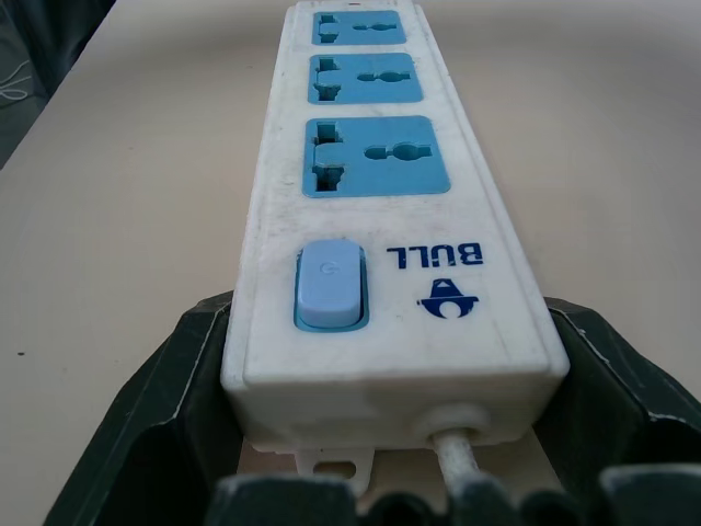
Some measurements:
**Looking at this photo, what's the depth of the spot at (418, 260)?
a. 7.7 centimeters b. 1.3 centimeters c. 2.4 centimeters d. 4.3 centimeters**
a. 7.7 centimeters

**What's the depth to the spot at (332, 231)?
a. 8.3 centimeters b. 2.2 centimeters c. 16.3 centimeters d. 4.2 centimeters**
a. 8.3 centimeters

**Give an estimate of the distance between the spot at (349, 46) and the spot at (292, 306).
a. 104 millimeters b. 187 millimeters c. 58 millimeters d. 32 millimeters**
a. 104 millimeters

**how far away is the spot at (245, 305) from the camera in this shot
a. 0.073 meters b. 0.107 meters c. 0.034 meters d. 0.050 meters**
a. 0.073 meters

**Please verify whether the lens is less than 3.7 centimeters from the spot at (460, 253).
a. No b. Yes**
a. No

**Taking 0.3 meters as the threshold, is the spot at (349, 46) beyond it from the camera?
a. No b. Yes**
a. No

